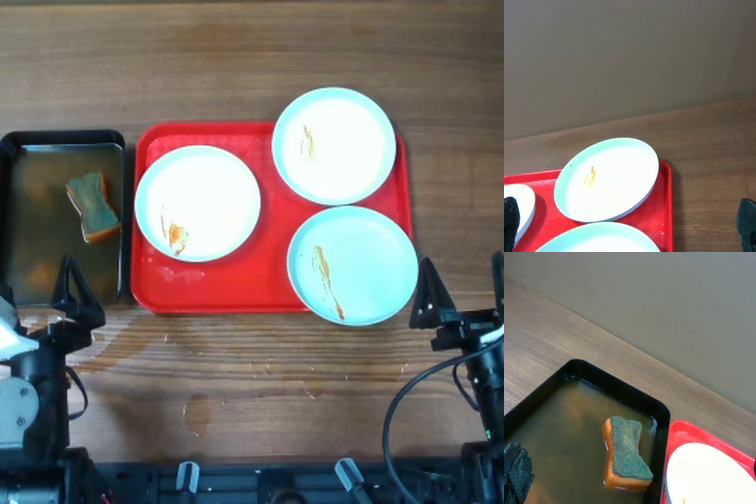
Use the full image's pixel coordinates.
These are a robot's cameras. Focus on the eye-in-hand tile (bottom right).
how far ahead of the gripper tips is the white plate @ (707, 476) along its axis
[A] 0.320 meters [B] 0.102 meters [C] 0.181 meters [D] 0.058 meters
C
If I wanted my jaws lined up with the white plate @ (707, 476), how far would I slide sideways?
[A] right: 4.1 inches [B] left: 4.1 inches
A
